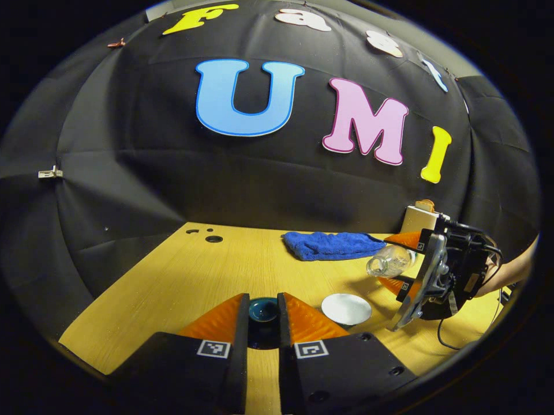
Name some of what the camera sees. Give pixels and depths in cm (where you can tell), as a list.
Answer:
- wooden table [190,276]: 33.2 cm
- open white teacup [345,308]: 22.0 cm
- bottle [386,263]
- blue cloth [330,244]: 54.0 cm
- dark blue teacup lid [262,311]: 11.4 cm

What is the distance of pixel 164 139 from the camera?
18.37 inches

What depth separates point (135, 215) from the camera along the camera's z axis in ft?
1.721

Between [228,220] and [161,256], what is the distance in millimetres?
293

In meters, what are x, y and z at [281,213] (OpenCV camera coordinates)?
(0.018, 0.024, 0.645)

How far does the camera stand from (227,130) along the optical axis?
479 millimetres

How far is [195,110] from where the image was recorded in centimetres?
44.1

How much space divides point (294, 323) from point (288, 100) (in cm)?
58.5

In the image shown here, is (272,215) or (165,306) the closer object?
(165,306)

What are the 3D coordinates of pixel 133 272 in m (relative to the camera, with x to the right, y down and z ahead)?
(-0.310, 0.162, 0.283)

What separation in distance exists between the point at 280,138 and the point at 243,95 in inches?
7.51

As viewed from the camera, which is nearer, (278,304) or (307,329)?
(307,329)

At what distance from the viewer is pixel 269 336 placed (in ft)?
0.308

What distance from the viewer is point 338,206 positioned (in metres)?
0.654

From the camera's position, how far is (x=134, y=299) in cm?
20.9

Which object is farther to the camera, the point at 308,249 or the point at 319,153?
the point at 319,153

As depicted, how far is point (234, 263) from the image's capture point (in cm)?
42.3

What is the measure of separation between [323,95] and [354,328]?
67.9 centimetres
